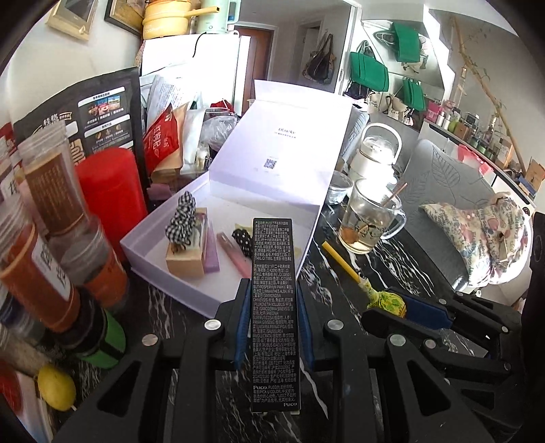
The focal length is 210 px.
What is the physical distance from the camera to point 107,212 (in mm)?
200

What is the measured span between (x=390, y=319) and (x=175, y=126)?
43.1 centimetres

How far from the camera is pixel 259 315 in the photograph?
0.106 metres

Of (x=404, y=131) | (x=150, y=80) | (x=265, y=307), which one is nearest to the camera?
(x=265, y=307)

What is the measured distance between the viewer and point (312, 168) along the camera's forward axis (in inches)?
14.10

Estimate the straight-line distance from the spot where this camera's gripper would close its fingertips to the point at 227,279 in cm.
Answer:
15.9

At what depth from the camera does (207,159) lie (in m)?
0.400

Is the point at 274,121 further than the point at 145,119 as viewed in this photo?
No

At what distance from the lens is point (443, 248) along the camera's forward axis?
0.449 meters

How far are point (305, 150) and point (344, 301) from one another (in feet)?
0.901

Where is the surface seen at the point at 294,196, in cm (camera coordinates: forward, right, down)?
(34.9, 3.9, -5.8)

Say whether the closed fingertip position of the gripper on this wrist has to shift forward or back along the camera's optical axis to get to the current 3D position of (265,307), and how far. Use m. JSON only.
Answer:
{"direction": "back", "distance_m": 0.023}

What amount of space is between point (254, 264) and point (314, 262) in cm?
22.1

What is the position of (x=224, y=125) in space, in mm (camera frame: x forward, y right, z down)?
(384, -97, -217)

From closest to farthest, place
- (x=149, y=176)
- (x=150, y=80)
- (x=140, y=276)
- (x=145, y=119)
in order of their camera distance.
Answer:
1. (x=140, y=276)
2. (x=149, y=176)
3. (x=150, y=80)
4. (x=145, y=119)

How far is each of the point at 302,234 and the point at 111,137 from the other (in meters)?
0.373

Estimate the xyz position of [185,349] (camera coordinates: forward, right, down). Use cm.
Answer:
(6.3, -3.1, 4.3)

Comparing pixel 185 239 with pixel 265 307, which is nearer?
pixel 265 307

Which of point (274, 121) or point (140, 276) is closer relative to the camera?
point (140, 276)

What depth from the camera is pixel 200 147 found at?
397 millimetres

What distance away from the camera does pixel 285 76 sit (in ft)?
8.588

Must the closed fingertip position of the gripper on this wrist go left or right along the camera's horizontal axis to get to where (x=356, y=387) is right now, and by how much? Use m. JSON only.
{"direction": "right", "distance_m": 0.026}

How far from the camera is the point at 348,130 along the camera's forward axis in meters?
0.606

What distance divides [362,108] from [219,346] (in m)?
2.200

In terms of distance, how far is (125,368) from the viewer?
0.047 m

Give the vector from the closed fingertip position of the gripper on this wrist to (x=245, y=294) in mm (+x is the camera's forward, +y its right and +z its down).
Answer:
(-26, -13, -2)

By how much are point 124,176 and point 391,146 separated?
19.43 inches
